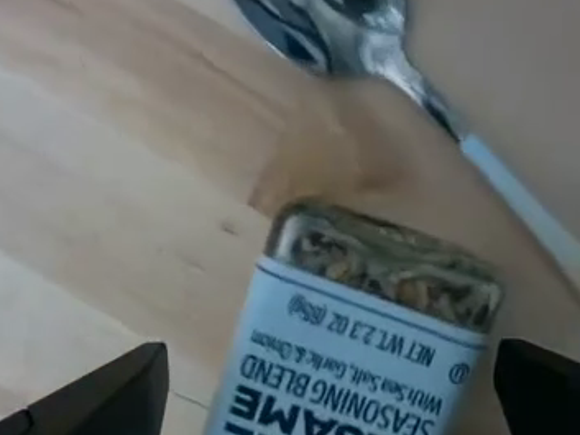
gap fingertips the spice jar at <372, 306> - 24 mm.
